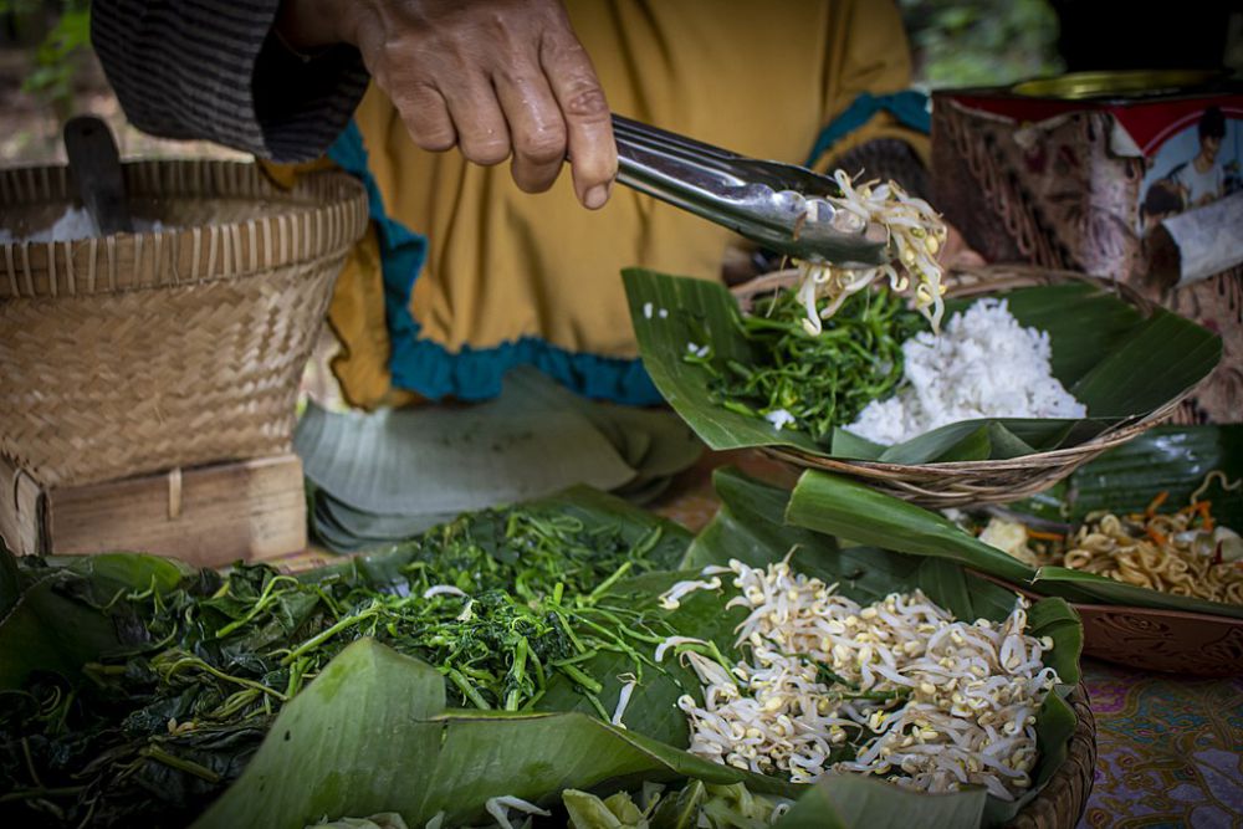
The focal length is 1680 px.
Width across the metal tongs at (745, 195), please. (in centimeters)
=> 3.2 cm.
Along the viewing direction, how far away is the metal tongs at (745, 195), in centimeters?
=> 71.6 cm.
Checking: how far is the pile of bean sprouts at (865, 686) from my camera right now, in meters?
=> 0.681 m.
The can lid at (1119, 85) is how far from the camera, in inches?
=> 35.5 in.
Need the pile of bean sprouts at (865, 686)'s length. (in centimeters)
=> 15.2 cm.
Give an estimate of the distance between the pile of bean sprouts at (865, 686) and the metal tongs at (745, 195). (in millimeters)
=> 212 mm.
